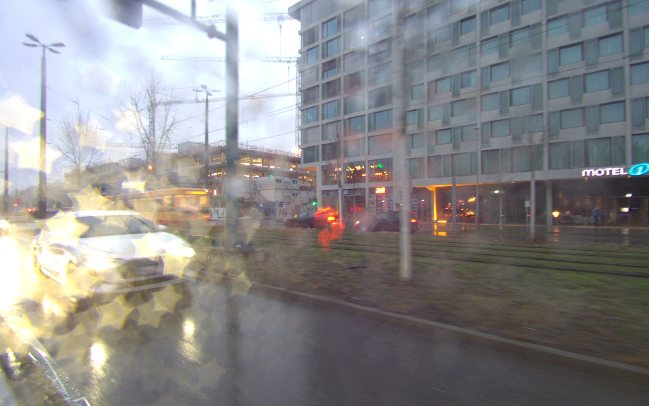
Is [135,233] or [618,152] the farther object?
[618,152]

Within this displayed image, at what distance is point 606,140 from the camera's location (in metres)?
28.4

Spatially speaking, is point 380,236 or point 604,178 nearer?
point 380,236

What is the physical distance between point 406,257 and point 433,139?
3248 cm

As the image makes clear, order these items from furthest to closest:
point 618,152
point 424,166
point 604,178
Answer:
point 424,166 → point 604,178 → point 618,152

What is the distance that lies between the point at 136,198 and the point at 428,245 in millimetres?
28189

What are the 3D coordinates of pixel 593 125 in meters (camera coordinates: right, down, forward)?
(23.70, -6.40, 29.21)

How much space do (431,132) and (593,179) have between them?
1547 centimetres

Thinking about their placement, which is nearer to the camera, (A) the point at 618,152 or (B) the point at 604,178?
(A) the point at 618,152

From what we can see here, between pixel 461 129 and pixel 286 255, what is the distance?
32.5m

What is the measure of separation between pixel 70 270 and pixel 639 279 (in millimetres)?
9737

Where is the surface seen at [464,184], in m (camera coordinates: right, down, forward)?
(15.52, -1.82, 36.08)

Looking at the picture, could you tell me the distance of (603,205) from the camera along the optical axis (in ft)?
98.3

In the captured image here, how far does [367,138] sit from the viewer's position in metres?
46.4

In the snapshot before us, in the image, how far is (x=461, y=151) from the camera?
36017 millimetres

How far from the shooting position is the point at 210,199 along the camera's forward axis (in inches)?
1033

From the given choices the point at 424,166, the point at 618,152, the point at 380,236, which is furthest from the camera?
the point at 424,166

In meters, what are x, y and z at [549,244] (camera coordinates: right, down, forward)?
(8.71, 1.57, 12.80)

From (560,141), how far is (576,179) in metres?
4.03

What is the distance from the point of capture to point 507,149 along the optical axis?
109ft

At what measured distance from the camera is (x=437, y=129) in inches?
1490

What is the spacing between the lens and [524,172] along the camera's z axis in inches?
1262

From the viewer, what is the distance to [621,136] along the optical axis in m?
27.7
